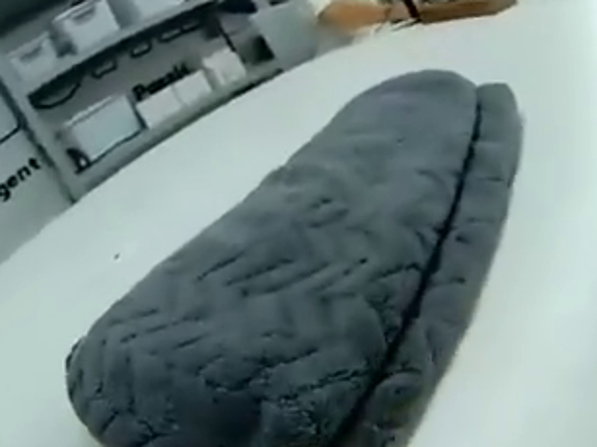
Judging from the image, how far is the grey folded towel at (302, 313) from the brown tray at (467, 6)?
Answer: 126.3 cm
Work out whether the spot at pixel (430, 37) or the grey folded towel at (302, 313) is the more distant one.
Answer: the spot at pixel (430, 37)
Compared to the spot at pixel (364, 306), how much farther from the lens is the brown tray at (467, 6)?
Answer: 90.8 cm
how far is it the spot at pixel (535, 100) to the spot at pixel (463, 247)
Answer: 26.0 cm
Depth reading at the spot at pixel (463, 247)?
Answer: 18.1 cm
